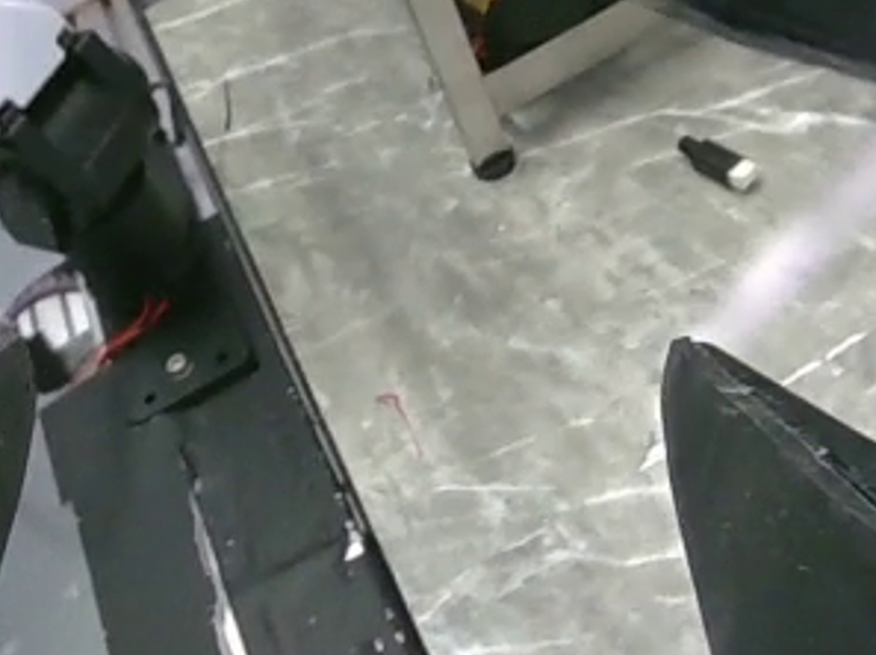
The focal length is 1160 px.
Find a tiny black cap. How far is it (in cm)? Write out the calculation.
Position in the image: (706, 154)
Opposite edges: (678, 143), (760, 184)
Span in the image = √((760 − 678)² + (184 − 143)²) = 92 px
Physical span ≈ 4.4 cm
Depth = focal length × physical span / span in the image = 1160 × 4.4 / 92 = 55.5 cm
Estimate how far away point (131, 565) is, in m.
0.514
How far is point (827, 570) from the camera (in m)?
0.094
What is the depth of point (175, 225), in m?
0.603
